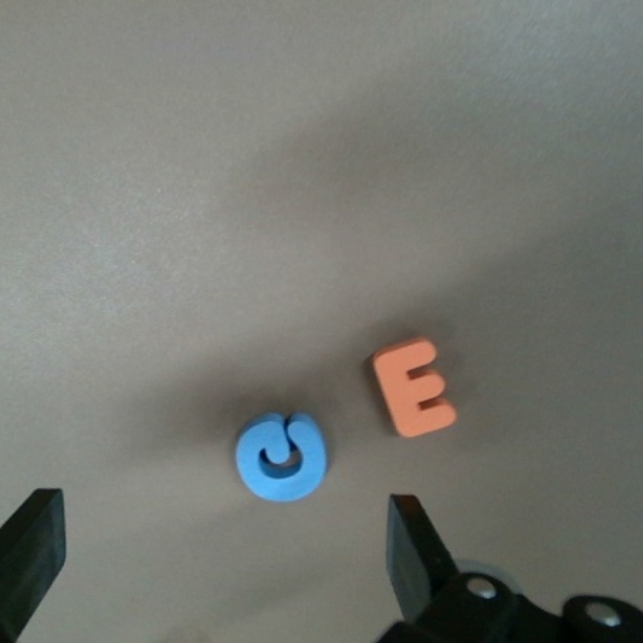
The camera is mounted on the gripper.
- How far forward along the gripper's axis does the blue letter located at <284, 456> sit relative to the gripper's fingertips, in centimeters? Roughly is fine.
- 3 cm
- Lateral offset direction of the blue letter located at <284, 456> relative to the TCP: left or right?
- right
